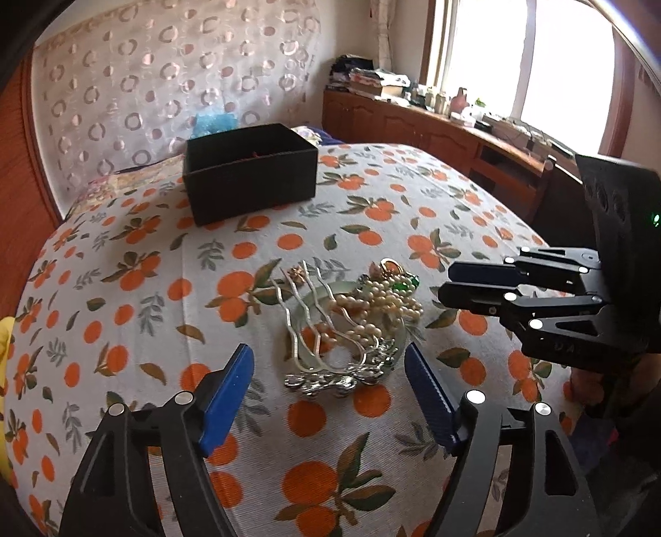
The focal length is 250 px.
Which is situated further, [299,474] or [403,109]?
[403,109]

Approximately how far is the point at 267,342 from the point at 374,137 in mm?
1838

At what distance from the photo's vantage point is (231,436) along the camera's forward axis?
0.11 meters

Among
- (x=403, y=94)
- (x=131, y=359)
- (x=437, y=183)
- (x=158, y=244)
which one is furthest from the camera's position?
(x=403, y=94)

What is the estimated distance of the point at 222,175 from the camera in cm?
19.2

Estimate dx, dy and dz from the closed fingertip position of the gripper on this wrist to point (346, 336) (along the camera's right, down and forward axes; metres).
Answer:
(0.009, -0.004, 0.009)

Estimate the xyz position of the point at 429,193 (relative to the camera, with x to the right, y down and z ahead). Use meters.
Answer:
(0.131, -0.114, 0.301)

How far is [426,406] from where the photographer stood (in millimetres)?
84

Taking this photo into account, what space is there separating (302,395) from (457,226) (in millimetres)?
237

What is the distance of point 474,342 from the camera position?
158mm

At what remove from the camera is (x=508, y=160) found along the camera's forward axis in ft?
3.08

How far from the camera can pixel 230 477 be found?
0.303ft

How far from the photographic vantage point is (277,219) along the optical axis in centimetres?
23.2

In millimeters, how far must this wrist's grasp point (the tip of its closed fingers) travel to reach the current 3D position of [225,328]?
70

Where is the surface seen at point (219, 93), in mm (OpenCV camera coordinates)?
(-859, -1451, 1434)

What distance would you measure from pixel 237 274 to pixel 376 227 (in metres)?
0.13

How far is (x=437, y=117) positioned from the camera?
3.746 ft

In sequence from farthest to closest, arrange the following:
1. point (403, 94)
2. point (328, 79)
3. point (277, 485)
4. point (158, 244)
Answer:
point (328, 79) → point (403, 94) → point (158, 244) → point (277, 485)

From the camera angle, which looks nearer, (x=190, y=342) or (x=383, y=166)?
(x=190, y=342)

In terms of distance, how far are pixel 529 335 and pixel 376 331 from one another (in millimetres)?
84

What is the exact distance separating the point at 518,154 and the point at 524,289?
3.802 ft

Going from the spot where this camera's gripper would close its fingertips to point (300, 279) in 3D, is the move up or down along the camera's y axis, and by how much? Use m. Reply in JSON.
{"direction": "up", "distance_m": 0.036}

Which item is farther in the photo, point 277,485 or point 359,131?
point 359,131

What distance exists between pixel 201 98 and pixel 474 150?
6.247 feet

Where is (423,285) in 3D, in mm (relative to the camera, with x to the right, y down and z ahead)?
(73, 3, 190)

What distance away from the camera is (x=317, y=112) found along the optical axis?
192.2 centimetres

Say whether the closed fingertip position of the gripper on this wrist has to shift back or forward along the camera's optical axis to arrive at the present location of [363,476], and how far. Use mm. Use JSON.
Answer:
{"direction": "back", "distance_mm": 31}
